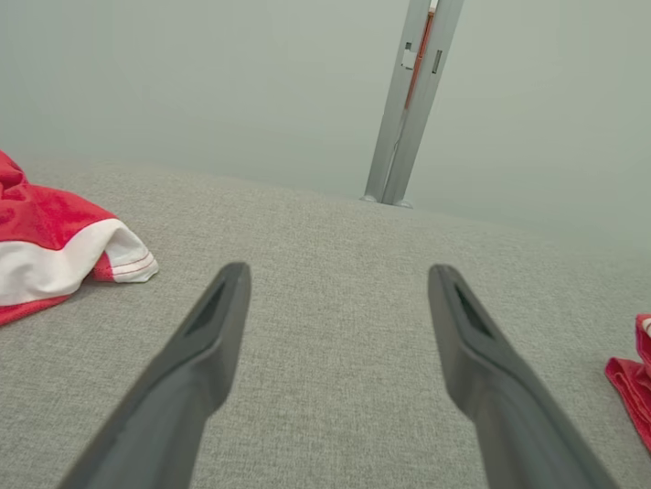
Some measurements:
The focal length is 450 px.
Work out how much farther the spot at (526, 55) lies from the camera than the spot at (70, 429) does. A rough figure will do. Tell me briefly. The spot at (526, 55) sits 50 cm further back.
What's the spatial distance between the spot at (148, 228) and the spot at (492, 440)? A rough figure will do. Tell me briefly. ~32 cm
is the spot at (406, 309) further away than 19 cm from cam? yes
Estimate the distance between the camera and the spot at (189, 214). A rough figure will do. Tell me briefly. Roughly 37 cm from the viewpoint.
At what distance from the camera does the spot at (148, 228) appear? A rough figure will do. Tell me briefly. About 34 cm.
